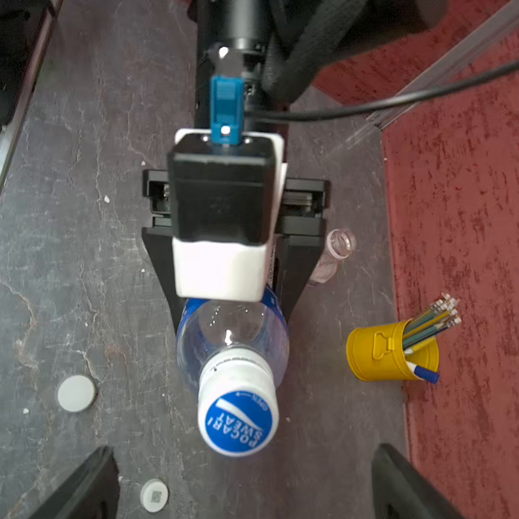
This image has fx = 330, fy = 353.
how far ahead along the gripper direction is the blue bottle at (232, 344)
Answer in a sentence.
For the fingertips to be even with the blue bottle at (232, 344), the arm must advance 5.4 cm.
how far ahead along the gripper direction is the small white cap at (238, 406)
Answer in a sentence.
For the fingertips to be even with the small white cap at (238, 406), the arm must advance 2.3 cm.
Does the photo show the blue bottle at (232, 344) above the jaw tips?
Yes.
